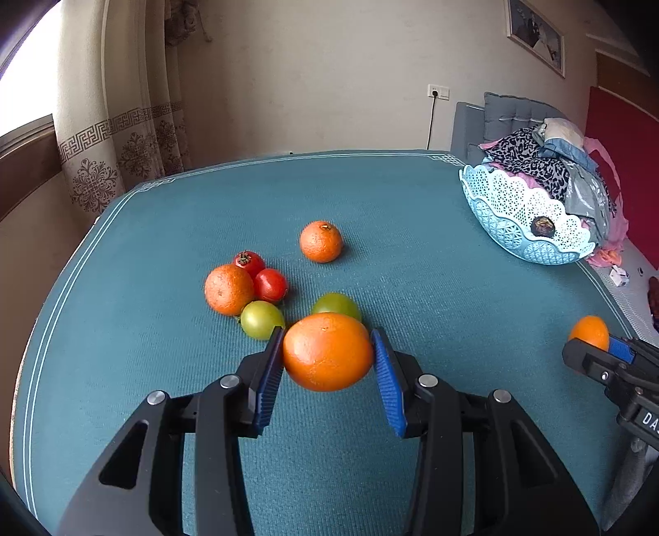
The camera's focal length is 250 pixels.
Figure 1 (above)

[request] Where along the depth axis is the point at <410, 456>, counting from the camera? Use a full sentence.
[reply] The z-distance from the camera to the point at <410, 456> is 4.6in.
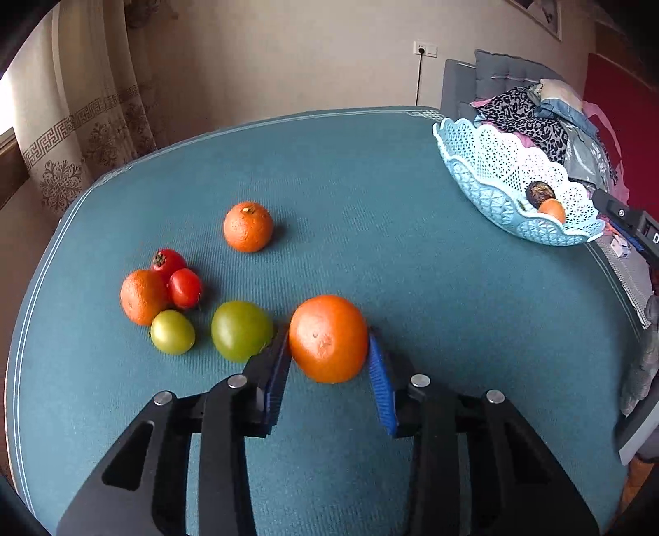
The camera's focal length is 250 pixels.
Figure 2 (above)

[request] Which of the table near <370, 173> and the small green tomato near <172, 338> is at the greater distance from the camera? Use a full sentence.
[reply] Of the table near <370, 173> and the small green tomato near <172, 338>, the one sitting further away is the table.
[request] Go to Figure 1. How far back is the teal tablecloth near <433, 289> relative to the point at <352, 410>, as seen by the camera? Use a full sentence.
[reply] How much farther the teal tablecloth near <433, 289> is than the point at <352, 410> from the camera: 3.0in.
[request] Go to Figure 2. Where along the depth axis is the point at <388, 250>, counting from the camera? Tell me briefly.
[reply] The point at <388, 250> lies at roughly 7.5in from the camera.
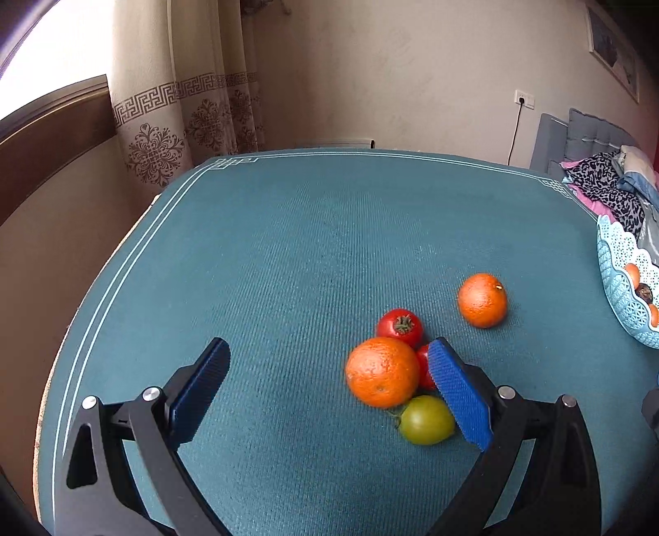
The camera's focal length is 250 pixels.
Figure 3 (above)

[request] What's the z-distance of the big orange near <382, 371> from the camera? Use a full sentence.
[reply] The distance between the lens and the big orange near <382, 371> is 4.4in.
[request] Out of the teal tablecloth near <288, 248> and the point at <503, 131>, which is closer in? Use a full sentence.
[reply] Comparing the teal tablecloth near <288, 248> with the point at <503, 131>, the nearer to the camera is the teal tablecloth near <288, 248>.
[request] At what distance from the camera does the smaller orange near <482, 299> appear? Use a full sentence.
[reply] Measured from the camera, the smaller orange near <482, 299> is 5.8in away.
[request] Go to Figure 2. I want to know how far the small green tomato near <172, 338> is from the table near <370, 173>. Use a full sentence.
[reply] A string stretched from the small green tomato near <172, 338> to the table near <370, 173> would measure 9.7in.
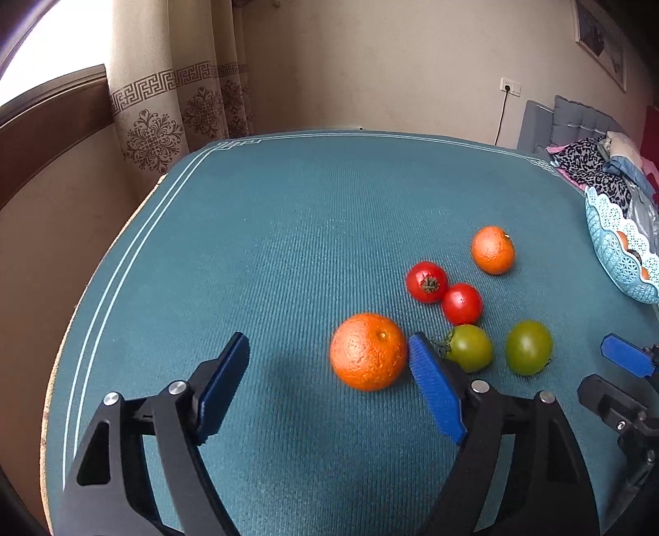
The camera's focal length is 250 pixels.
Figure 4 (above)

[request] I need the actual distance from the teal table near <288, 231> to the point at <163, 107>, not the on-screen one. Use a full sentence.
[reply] From the teal table near <288, 231> to the point at <163, 107> it is 17.5in.
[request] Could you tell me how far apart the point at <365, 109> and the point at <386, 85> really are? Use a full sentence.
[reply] The Euclidean distance from the point at <365, 109> to the point at <386, 85> measures 7.2in.
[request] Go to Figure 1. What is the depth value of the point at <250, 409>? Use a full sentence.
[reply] The z-distance from the camera to the point at <250, 409> is 2.7in.
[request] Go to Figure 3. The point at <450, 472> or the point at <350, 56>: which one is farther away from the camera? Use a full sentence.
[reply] Of the point at <450, 472> and the point at <350, 56>, the one farther from the camera is the point at <350, 56>.
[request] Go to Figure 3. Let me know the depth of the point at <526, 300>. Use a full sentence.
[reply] Looking through the camera, the point at <526, 300> is about 6.8in away.
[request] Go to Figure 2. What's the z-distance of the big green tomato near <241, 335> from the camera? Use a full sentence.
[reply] From the lens, the big green tomato near <241, 335> is about 4.8in away.
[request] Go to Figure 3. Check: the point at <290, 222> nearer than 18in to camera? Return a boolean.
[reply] True
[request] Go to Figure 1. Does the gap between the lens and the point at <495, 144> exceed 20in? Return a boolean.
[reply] True
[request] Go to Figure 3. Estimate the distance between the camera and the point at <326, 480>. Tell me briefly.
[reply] From the lens, the point at <326, 480> is about 3.9in away.
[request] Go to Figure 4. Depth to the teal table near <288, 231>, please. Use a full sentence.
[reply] The teal table near <288, 231> appears at a camera distance of 8.2in.
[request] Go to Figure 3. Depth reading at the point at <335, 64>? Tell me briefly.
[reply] From the lens, the point at <335, 64> is about 37.4in away.
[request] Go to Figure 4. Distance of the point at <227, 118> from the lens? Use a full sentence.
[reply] Seen from the camera, the point at <227, 118> lies at a depth of 31.6in.
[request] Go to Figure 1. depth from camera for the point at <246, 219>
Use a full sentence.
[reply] The z-distance from the camera to the point at <246, 219> is 11.5in.
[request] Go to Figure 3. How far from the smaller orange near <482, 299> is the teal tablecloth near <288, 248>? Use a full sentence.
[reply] Measured point to point, the teal tablecloth near <288, 248> and the smaller orange near <482, 299> are 6.3in apart.
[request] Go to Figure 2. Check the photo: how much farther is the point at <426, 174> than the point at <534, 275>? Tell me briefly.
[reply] Depth-wise, the point at <426, 174> exceeds the point at <534, 275> by 3.7in.
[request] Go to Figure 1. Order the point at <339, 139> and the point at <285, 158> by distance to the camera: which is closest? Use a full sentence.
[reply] Out of the point at <339, 139> and the point at <285, 158>, closest to the camera is the point at <285, 158>.
